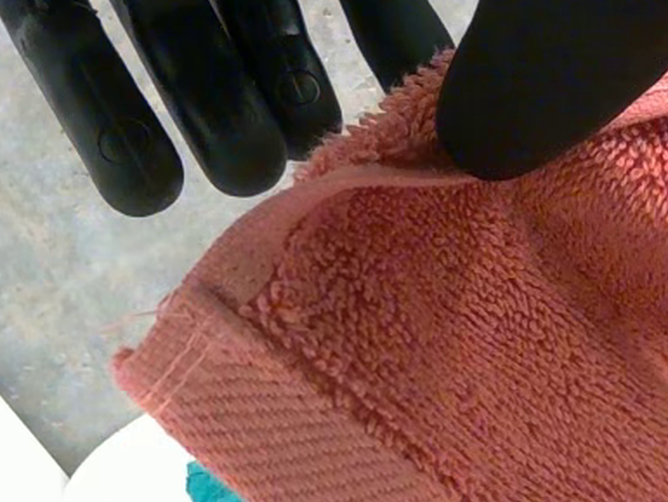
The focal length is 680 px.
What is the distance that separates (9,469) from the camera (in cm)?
53.6

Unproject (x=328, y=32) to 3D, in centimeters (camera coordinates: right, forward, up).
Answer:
(-0.5, 56.4, 18.5)

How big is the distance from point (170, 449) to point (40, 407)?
0.151m

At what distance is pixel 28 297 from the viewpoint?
1.880ft

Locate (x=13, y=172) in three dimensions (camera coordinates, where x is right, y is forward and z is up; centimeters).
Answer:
(-26.2, 54.5, 6.4)

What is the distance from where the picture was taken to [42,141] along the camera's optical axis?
543mm

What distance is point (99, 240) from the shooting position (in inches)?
22.54

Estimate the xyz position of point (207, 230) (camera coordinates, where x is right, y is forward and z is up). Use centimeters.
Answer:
(-11.0, 58.8, 1.9)

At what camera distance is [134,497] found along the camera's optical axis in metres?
0.495

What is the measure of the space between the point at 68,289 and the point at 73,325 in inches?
1.29

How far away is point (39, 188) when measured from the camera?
552 millimetres

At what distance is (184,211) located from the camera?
580 mm

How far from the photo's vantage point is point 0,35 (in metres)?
0.518

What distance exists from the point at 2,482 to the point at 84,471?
0.075m

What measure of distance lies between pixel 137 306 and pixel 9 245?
117 millimetres

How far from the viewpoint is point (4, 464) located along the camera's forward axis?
533 mm
